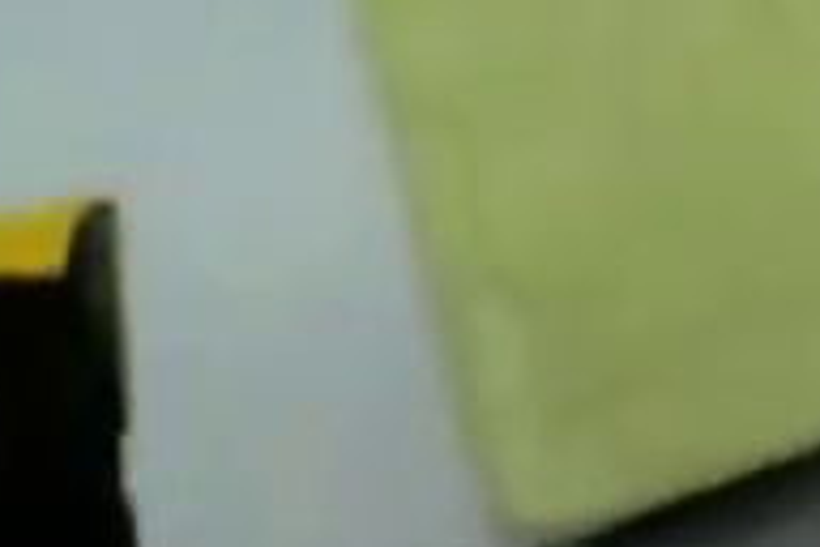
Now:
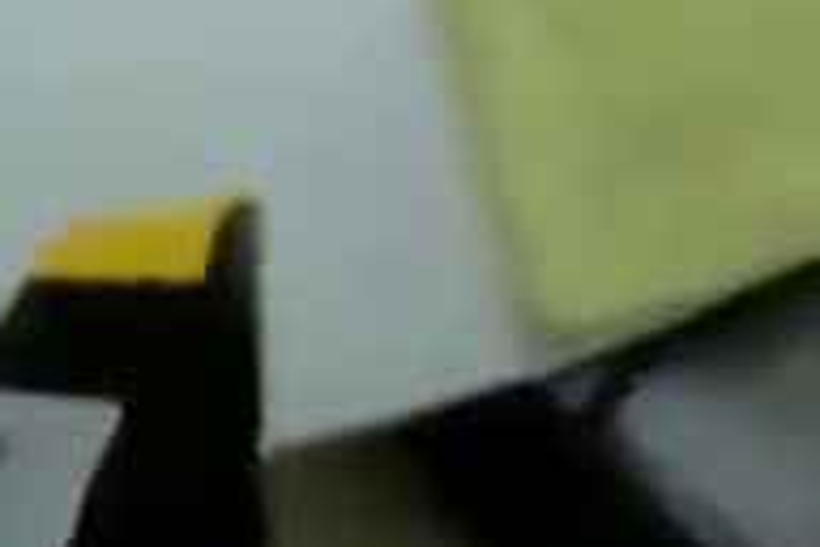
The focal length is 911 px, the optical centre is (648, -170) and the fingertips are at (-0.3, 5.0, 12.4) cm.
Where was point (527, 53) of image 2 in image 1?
[501, 328]
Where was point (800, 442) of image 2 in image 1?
out of view
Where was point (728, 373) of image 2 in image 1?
out of view
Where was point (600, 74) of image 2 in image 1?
[567, 345]
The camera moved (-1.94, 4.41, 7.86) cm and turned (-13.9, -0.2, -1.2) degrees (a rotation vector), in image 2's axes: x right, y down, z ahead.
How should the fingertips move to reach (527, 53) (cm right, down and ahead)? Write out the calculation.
Same point in image 1: (501, 328)
Lens distortion: too large to triangulate
Depth ≈ 20.8 cm
Right of the camera = (x − centre x) × depth / focal length = (527 − 648) × 20.8 / 911 = -2.8 cm
Down from the camera = (y − centre y) × depth / focal length = (53 − (-170)) × 20.8 / 911 = 5.1 cm
From the fingertips = (right, down, depth) − fingertips = (-2.8, 5.1, 20.8) − (-0.3, 5.0, 12.4) = (-2.5, 0.1, 8.4) cm
Between the fingers? no
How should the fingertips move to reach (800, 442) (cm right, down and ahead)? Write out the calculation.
Same point in image 1: out of view, so can't triangulate
Depth ≈ 17.8 cm
Right of the camera ≈ 3.6 cm
Down from the camera ≈ 14.5 cm
From the fingertips = (right, down, depth) − fingertips = (3.6, 14.5, 17.8) − (-0.3, 5.0, 12.4) = (3.9, 9.5, 5.4) cm
Between the fingers? no
